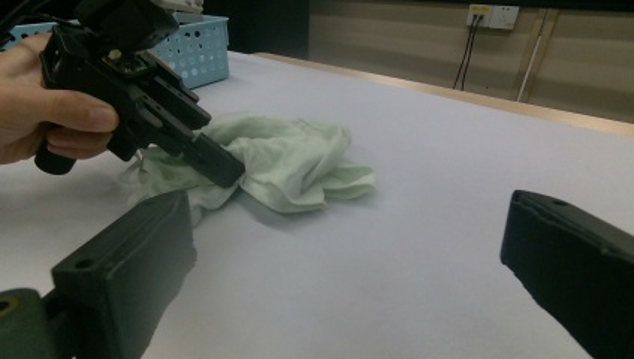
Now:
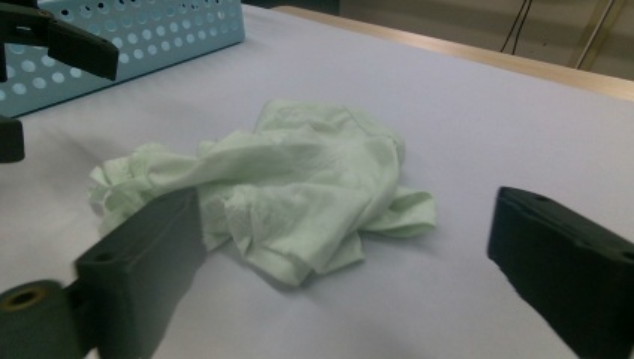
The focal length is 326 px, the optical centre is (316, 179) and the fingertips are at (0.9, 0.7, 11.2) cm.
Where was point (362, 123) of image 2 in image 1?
[314, 125]
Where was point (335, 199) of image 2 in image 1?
[300, 147]
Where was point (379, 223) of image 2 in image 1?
[334, 185]
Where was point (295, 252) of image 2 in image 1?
[271, 181]
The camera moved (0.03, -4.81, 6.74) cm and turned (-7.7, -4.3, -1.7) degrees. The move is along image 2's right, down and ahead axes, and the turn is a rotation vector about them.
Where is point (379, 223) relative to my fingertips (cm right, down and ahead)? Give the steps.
Same point in image 1: (334, 185)
Lens distortion: small
With the camera's turn undone = (334, 185) rotated by (7.7, 4.3, 1.7) degrees = (359, 142)
Shift in y = 142 - 223 = -81 px
Pixels from centre = 142 - 179 = -37 px
Depth = (focal length * move down - pixels from centre * move ahead) / shift = (326 * (-4.81) - (-37) * 6.74) / (-81) = (-1568.06 - (-249.38)) / (-81) = -1318.68 / (-81) = 16.3 cm
Right of the camera = (x - centre x) * depth / focal length = (379 - 316) * 16.3 / 326 = 3.2 cm
Down from the camera = (y - centre y) * depth / focal length = (223 - 179) * 16.3 / 326 = 2.2 cm
From the fingertips = (right, down, depth) - fingertips = (3.2, 2.2, 16.3) - (0.9, 0.7, 11.2) = (2.3, 1.5, 5.1) cm
Would the fingertips close on that exact spot? no
